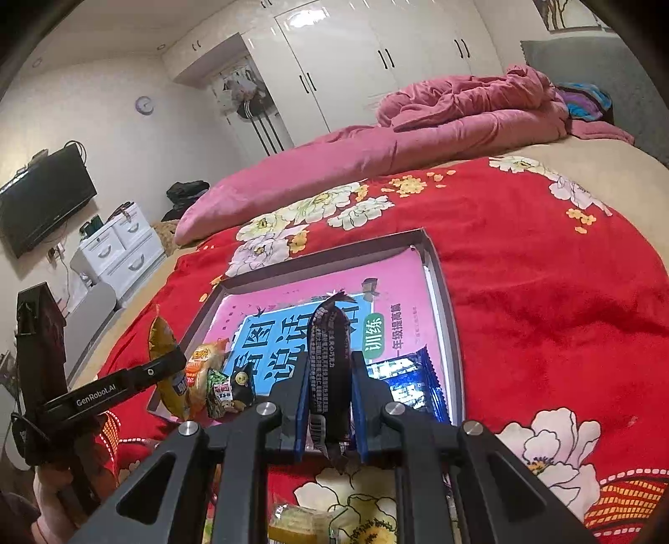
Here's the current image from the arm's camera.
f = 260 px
Which is nearer to the camera, would you say: the blue packet at pixel <413, 384> or the dark brown chocolate bar at pixel <330, 356>? Format: JSON Answer: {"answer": "dark brown chocolate bar"}
What's the camera depth reading for the tray at pixel <411, 307>? Report lengths in cm. Format: JSON Answer: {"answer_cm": 23}
What distance separates pixel <389, 483> from pixel <315, 112>? Report lengths in cm. Format: JSON Answer: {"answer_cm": 273}
Let me know the depth of pixel <499, 193>. Report lengths in cm. Format: JSON Answer: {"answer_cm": 29}
What's the length of the vector from the dark brown chocolate bar at pixel <330, 356> to pixel <179, 232>? Report lengths in cm. Format: JSON Answer: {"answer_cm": 93}
Need the farther of pixel <431, 328> and pixel <499, 210> from the camera. Format: JSON Answer: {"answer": "pixel <499, 210>"}
how far away is pixel <179, 232> from the camera in this shot
Report lengths in cm. Format: JSON Answer: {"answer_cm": 80}
